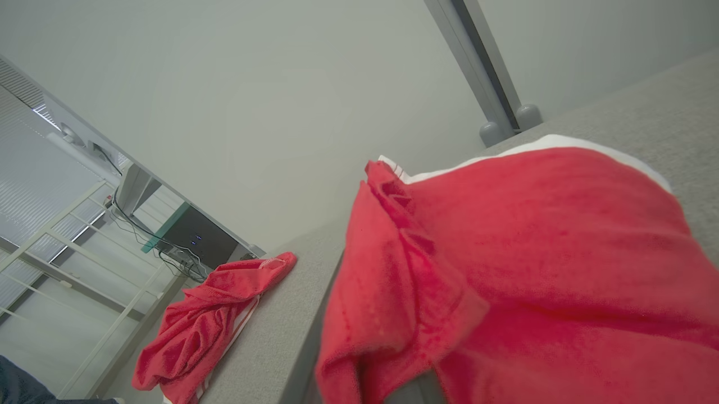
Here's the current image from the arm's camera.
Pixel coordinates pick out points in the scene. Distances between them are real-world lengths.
- Tell me the distance between the spot at (153, 349) and the spot at (169, 107).
- The distance separating the spot at (153, 349) and the spot at (169, 107) is roughly 662 mm.
- Which sits further from the lens, the spot at (431, 126) or the spot at (186, 132)?
- In terms of distance to the camera, between the spot at (186, 132) and the spot at (431, 126) the larger belongs to the spot at (186, 132).
- depth from camera for the spot at (169, 107)
- Seen from the camera, the spot at (169, 107) lies at a depth of 725 mm.
